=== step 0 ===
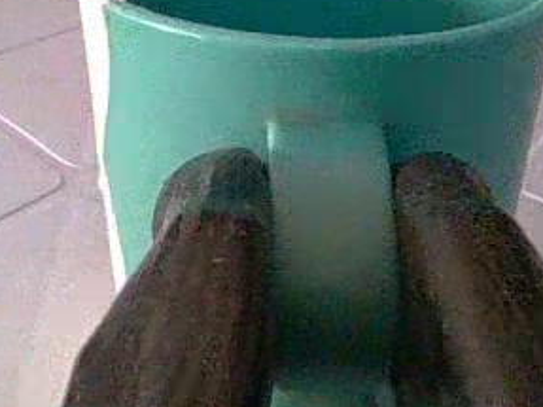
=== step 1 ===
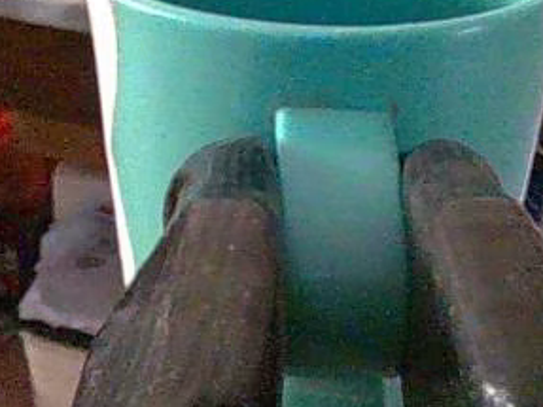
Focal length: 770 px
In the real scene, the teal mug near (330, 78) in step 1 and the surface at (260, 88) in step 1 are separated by 1 cm, point to point.
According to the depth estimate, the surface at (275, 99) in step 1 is 10 cm from the camera.
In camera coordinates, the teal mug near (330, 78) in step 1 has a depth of 9 cm.
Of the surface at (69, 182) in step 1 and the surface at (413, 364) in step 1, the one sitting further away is the surface at (69, 182) in step 1.
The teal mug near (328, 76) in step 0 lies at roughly 10 cm from the camera.
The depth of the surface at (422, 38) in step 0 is 10 cm.
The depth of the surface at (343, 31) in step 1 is 9 cm.
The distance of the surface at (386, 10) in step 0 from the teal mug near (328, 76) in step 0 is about 9 cm.
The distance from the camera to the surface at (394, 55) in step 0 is 10 cm.
